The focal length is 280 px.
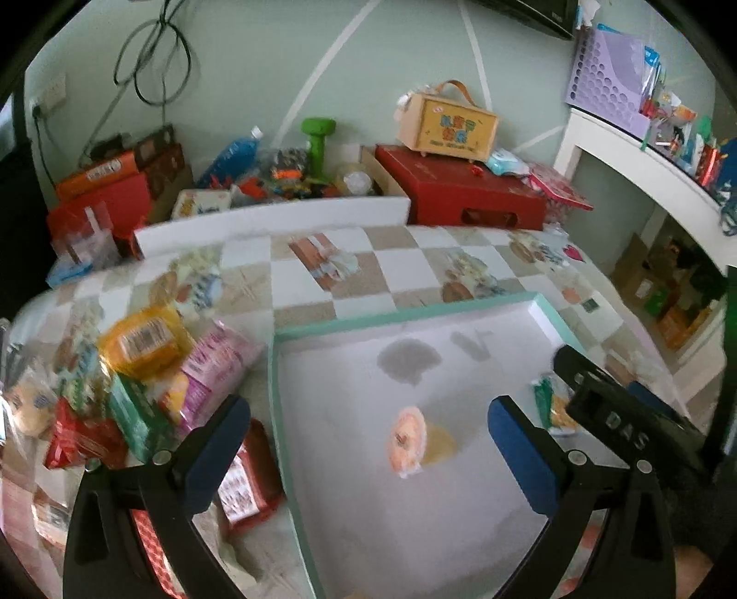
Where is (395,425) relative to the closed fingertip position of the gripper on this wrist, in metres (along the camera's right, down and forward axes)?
(0.020, 0.041, 0.056)

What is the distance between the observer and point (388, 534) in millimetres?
147

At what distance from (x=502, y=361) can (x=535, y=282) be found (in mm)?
164

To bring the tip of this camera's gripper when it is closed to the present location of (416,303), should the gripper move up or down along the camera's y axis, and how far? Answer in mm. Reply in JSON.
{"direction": "up", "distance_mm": 49}

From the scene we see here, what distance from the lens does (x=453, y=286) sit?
0.315m

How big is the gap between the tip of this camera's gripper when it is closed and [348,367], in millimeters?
103

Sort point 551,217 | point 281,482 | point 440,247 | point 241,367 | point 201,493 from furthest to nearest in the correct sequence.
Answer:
1. point 551,217
2. point 440,247
3. point 241,367
4. point 281,482
5. point 201,493

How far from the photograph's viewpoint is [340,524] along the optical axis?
15.0 cm

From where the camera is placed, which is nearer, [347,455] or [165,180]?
[347,455]

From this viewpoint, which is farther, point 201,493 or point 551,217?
point 551,217

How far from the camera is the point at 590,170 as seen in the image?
705 mm

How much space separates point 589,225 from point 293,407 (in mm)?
1351

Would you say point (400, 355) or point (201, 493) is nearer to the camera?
point (201, 493)

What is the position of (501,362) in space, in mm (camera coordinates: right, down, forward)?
(129, 44, 248)

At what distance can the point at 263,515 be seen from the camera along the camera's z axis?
12.6 cm

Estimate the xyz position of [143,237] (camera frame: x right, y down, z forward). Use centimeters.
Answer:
(-31.3, -11.2, 29.4)

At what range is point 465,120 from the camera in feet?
1.551

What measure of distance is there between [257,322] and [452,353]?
0.185 m

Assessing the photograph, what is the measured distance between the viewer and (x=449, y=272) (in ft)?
1.074

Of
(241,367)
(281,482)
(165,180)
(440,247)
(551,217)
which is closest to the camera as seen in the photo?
(281,482)

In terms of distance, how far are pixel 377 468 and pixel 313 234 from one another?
27.7 cm

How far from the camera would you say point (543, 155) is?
2.138 ft

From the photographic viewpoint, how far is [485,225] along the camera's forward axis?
489 millimetres

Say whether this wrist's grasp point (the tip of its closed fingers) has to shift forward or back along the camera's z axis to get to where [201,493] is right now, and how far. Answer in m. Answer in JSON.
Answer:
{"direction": "back", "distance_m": 0.070}

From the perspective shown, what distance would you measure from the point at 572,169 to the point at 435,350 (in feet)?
2.590

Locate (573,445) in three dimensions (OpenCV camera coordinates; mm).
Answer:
(189, 117, 189)

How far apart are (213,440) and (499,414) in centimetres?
10.1
